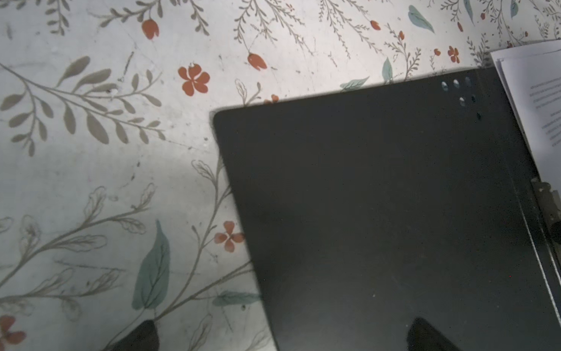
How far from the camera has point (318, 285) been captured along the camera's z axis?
0.450 feet

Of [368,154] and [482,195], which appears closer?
[368,154]

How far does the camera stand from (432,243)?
6.70 inches

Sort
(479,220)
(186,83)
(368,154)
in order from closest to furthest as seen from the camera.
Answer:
(186,83), (368,154), (479,220)

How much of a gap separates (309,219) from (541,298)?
0.21m

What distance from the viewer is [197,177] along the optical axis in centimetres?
12.7

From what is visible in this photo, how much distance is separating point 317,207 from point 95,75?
126 mm

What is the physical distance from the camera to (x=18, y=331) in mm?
91

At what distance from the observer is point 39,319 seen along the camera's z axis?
94 millimetres

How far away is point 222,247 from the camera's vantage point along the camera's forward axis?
0.407ft

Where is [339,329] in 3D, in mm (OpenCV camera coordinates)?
(32, 79, 136)

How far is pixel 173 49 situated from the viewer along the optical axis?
5.38 inches

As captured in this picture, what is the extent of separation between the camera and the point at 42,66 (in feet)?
0.37

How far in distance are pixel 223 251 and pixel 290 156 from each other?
62 mm

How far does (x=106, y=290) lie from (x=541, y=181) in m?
0.34

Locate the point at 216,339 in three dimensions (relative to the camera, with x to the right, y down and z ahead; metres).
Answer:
(-0.029, 0.071, 0.114)

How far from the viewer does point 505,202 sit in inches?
8.27

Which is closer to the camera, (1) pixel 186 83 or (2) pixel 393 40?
(1) pixel 186 83

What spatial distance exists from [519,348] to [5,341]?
11.54 inches

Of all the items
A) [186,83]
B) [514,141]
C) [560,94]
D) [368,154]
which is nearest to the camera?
[186,83]

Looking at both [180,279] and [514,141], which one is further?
[514,141]

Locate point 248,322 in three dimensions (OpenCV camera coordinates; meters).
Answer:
(-0.015, 0.067, 0.121)

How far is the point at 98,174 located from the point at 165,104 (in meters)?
0.04
